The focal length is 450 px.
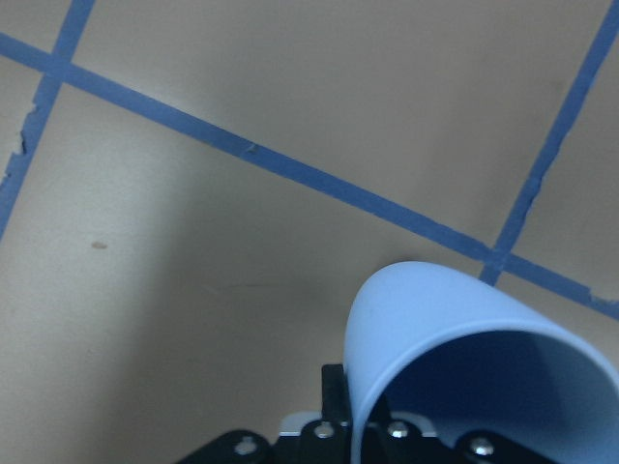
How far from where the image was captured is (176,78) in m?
0.218

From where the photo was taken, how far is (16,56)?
21.4 centimetres

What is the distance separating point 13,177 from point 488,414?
0.803 feet

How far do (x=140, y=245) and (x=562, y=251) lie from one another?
0.218m

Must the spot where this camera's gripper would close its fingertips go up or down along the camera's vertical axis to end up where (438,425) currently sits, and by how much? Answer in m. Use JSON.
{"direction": "down", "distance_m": 0.022}

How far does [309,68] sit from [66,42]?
0.117m

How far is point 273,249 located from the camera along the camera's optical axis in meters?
0.229

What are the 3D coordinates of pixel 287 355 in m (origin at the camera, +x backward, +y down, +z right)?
(-0.235, 0.064, -0.013)

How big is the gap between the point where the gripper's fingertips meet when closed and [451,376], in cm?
6.8

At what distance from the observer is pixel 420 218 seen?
230 millimetres

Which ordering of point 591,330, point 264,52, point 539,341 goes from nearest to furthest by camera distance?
point 539,341
point 264,52
point 591,330

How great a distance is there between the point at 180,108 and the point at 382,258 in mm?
126

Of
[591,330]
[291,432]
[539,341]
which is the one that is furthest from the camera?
[591,330]

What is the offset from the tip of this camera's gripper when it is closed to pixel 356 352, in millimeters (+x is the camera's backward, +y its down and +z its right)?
(-4, -14, 4)

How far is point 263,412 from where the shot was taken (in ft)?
0.782

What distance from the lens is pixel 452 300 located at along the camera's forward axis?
16.5 cm

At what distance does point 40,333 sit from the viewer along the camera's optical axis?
229 mm

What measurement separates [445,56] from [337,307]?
0.452 ft

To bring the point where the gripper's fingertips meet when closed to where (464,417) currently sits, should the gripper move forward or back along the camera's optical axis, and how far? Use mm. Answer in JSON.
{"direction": "forward", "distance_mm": 28}

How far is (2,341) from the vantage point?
22.9cm

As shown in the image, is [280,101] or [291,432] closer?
[291,432]

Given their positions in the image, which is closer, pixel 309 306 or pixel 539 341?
pixel 539 341

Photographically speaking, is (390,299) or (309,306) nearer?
(390,299)

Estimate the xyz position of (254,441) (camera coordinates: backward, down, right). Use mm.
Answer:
(-107, 49, -14)

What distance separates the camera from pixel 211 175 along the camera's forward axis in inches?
8.81

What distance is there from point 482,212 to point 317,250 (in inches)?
3.43

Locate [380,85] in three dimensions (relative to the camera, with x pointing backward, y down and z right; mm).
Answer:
(-222, -74, 34)
